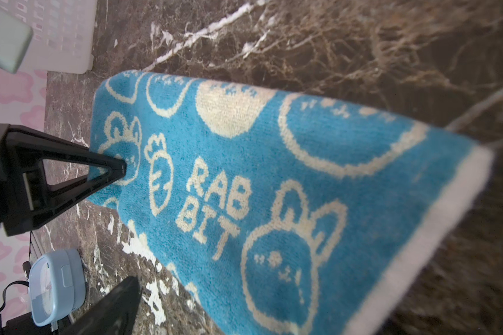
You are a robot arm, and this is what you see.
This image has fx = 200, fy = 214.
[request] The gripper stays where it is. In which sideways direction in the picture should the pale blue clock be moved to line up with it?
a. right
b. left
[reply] a. right
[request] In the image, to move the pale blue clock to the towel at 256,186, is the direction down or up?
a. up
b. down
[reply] a. up
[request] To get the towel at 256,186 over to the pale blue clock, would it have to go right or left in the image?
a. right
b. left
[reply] b. left
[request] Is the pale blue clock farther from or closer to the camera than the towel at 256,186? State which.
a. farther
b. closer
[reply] a. farther
